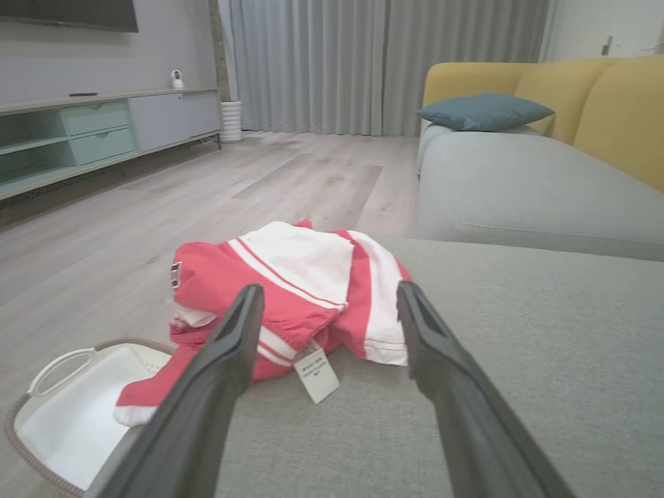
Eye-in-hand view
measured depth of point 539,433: 8.7 in.
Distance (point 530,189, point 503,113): 41.7 in.
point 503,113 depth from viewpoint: 62.7 in.
